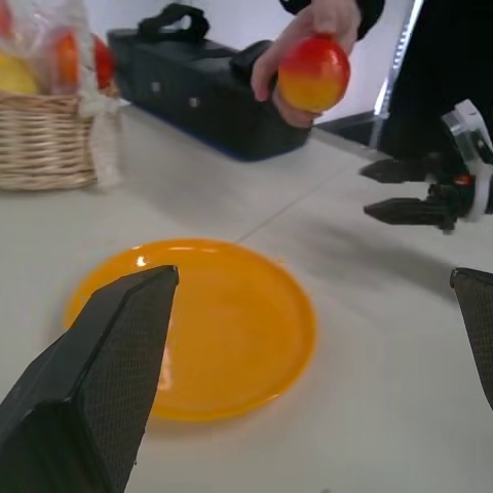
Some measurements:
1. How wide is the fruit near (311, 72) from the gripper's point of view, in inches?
Best guess: 2.8 inches.
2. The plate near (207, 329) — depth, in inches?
About 13.0 inches.
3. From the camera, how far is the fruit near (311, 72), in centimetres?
It's 37.7 centimetres away.
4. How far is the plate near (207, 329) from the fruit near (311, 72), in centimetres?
Approximately 25.1 centimetres.
